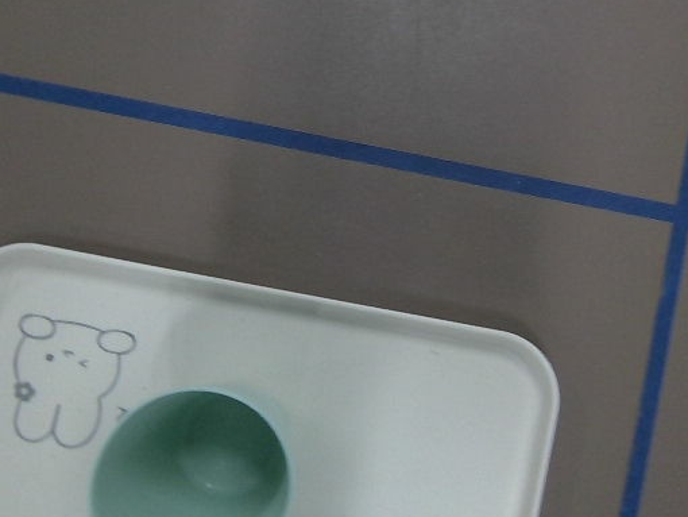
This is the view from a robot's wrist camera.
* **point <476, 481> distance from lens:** 32.1 cm.
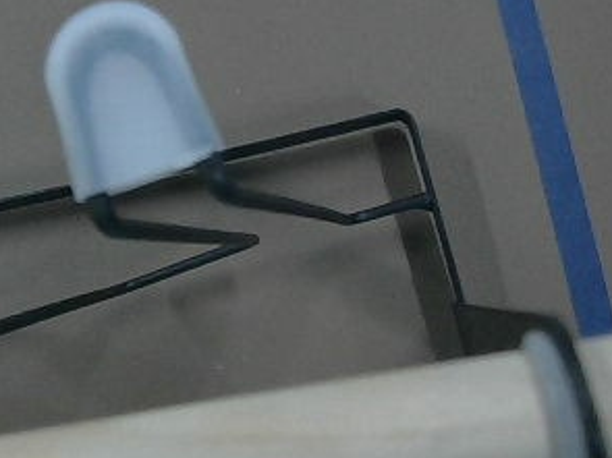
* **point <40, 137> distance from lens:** 29.3 cm.
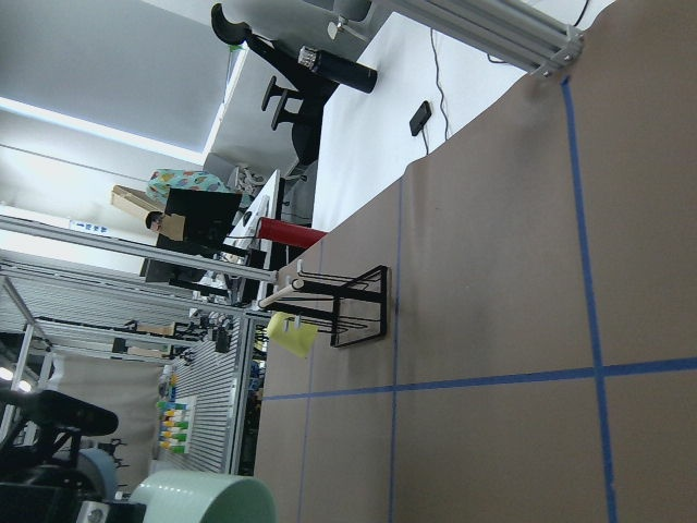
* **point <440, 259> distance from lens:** 79.3 cm.
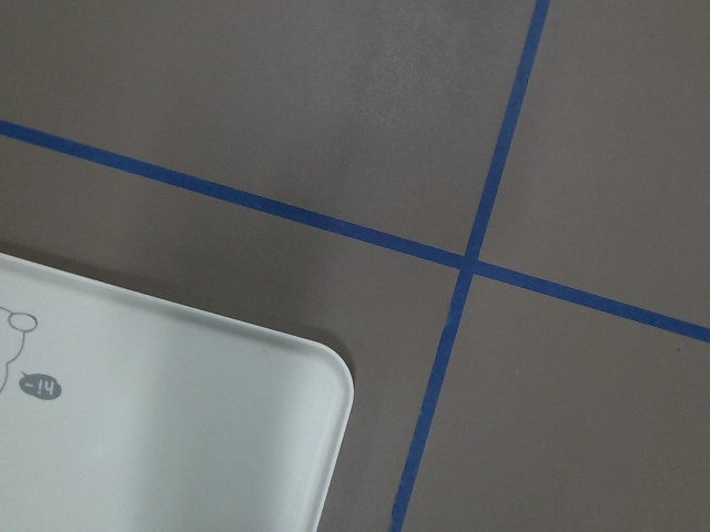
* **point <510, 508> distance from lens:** 35.9 cm.
